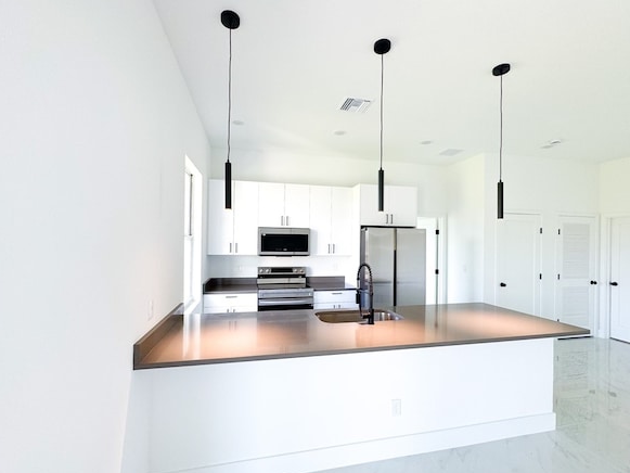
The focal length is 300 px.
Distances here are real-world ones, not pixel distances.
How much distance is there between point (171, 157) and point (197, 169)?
1.10 meters

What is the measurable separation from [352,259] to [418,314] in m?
2.01

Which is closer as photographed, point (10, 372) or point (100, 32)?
point (10, 372)

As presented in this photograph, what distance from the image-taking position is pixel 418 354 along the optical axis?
2105 millimetres

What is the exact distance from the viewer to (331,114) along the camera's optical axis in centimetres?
323

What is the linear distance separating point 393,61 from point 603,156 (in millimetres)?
4633

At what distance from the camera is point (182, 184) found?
8.08ft

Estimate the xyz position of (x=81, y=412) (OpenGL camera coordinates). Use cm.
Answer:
(-80, -61, -99)

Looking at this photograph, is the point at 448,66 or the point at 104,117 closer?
the point at 104,117

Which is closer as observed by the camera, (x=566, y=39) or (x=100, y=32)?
(x=100, y=32)

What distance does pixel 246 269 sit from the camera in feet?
14.7

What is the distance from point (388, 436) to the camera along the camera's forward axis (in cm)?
206

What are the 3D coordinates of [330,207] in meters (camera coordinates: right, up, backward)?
(0.22, 0.42, -4.48)

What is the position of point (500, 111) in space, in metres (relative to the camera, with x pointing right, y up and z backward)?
(1.89, 1.27, -3.11)

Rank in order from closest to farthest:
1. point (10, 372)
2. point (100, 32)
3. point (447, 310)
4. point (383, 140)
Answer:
point (10, 372), point (100, 32), point (447, 310), point (383, 140)

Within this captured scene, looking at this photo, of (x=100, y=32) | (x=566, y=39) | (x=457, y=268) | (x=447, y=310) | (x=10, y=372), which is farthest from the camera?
(x=457, y=268)

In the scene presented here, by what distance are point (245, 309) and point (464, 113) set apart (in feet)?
11.2

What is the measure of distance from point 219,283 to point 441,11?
3893 mm

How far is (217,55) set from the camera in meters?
2.22

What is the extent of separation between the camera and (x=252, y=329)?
6.56 feet

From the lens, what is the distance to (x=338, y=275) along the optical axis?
4.75 m

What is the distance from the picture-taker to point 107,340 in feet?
3.84

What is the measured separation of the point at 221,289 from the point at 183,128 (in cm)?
218
